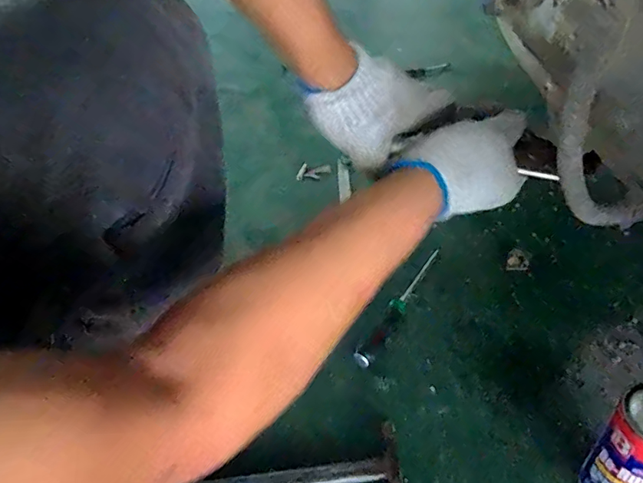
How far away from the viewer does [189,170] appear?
15.81 inches

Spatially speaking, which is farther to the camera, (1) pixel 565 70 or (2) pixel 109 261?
(2) pixel 109 261

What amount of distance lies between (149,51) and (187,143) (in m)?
0.07

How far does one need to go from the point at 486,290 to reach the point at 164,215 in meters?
0.49

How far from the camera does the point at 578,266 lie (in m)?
0.69

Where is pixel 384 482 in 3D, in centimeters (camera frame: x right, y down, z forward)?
(7.0, 26.4, 50.4)

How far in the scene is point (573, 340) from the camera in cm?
60.8

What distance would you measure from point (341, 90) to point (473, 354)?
16.61 inches

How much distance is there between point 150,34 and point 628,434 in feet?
1.65

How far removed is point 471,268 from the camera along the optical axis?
2.353ft

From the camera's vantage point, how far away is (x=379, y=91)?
0.38m

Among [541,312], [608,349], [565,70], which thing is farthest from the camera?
[541,312]

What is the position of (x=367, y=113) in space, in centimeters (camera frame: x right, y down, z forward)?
(3.8, -10.4, 37.8)

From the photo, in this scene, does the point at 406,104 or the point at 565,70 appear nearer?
the point at 565,70

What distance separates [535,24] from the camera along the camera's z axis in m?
0.30

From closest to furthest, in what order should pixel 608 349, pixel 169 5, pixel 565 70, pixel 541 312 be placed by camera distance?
pixel 565 70 → pixel 169 5 → pixel 608 349 → pixel 541 312

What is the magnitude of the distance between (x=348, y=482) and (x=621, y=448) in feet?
0.92

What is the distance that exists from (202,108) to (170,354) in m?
0.21

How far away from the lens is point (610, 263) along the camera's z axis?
66.5 centimetres

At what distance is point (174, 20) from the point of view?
14.53 inches

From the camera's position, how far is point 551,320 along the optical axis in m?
0.64

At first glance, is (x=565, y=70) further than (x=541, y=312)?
No

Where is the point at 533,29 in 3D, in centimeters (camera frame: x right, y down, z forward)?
(14.3, -14.3, 30.2)
